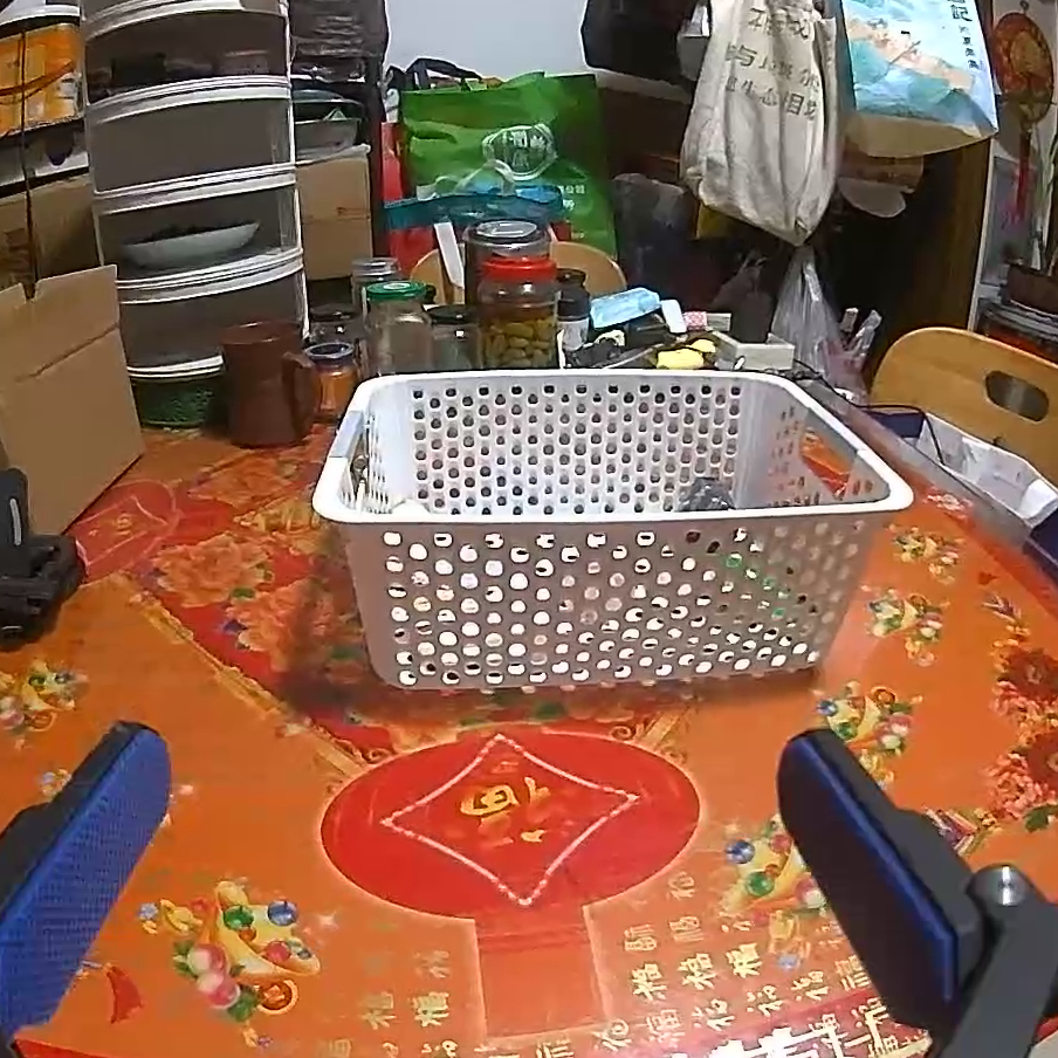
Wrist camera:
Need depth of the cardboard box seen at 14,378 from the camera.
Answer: 47 centimeters
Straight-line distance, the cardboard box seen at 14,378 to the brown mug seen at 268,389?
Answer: 26 centimeters
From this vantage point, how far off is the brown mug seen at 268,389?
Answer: 67 centimeters
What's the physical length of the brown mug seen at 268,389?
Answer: 12 centimeters
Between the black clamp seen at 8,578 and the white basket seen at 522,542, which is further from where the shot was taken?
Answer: The black clamp
